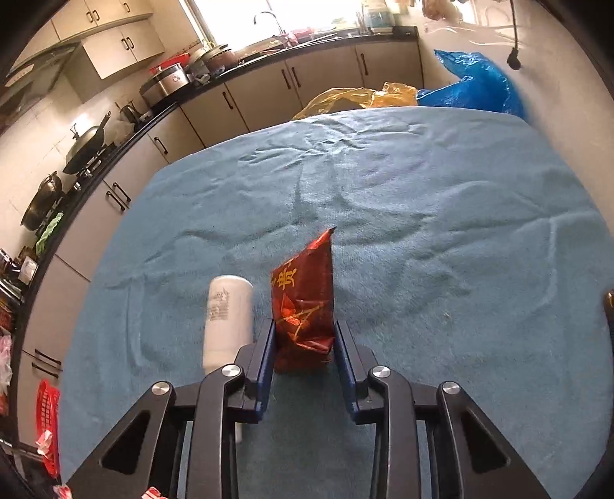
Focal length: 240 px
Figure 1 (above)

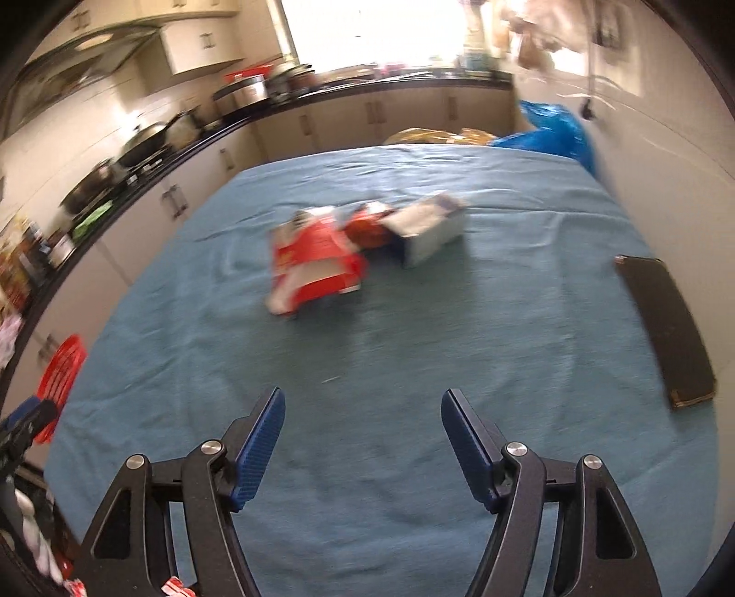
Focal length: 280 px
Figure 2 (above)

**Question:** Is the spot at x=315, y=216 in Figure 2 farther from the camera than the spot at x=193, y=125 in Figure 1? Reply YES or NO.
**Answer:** NO

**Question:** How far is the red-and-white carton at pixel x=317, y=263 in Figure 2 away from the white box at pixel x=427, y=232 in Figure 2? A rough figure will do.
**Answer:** 9 cm

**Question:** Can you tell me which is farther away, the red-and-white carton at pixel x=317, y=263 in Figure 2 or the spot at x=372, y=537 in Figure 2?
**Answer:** the red-and-white carton at pixel x=317, y=263 in Figure 2

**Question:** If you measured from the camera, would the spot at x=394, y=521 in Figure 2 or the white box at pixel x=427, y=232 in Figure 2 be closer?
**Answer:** the spot at x=394, y=521 in Figure 2

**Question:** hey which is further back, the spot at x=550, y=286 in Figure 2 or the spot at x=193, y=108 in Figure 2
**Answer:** the spot at x=193, y=108 in Figure 2

